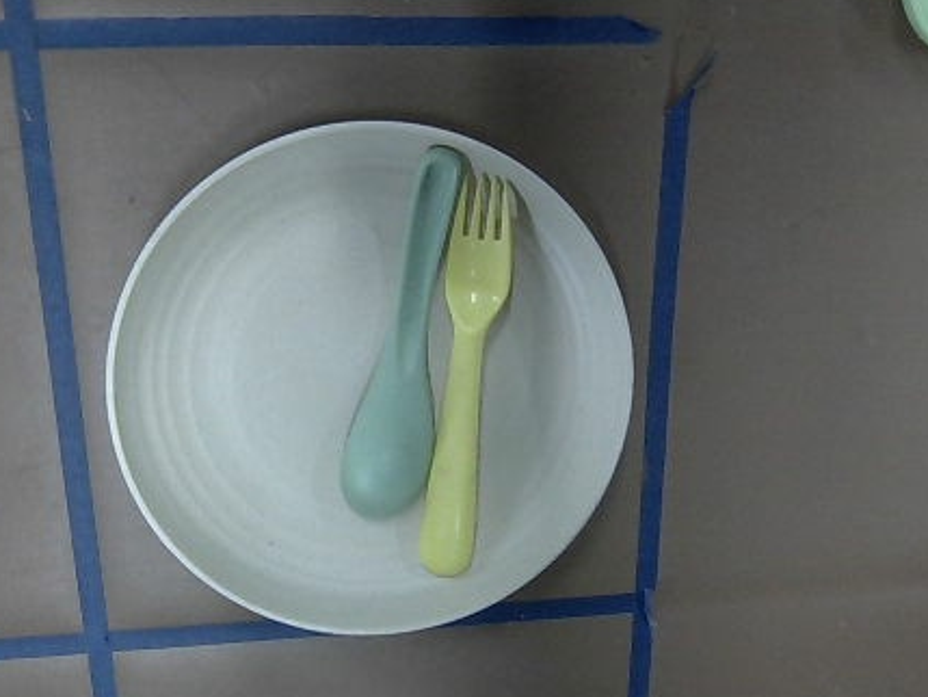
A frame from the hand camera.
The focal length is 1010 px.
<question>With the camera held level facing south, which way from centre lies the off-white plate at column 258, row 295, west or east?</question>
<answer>east</answer>
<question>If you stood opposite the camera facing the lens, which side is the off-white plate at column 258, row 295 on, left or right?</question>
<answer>right</answer>
